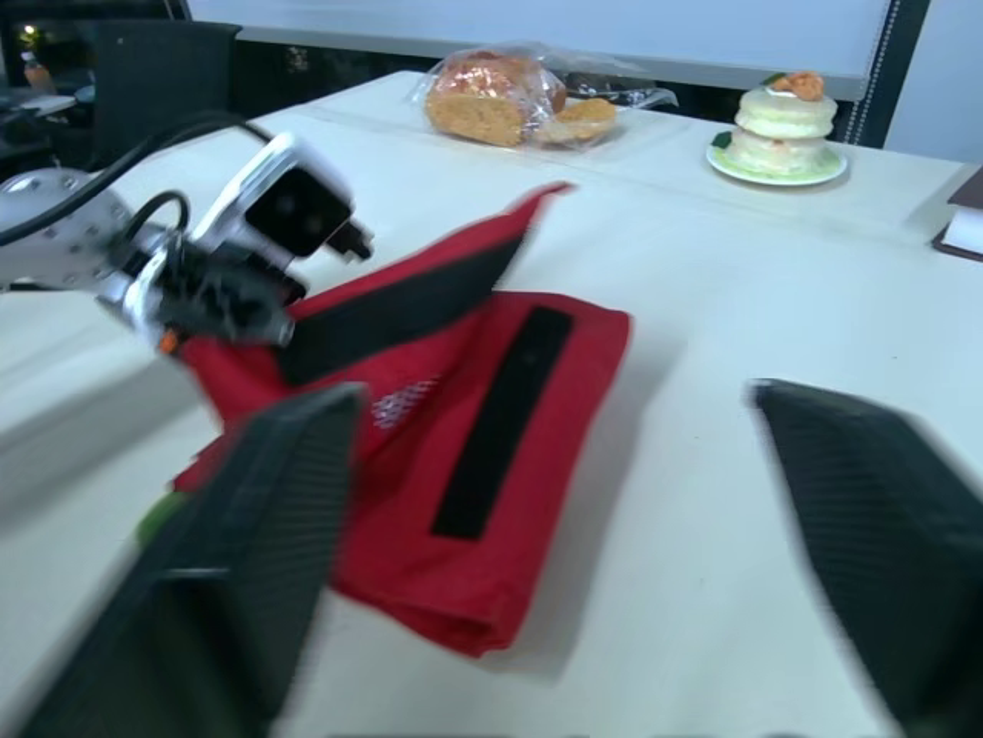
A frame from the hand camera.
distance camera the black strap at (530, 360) 0.275 metres
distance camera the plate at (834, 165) 0.524 metres
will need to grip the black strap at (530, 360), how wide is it 0.022 metres
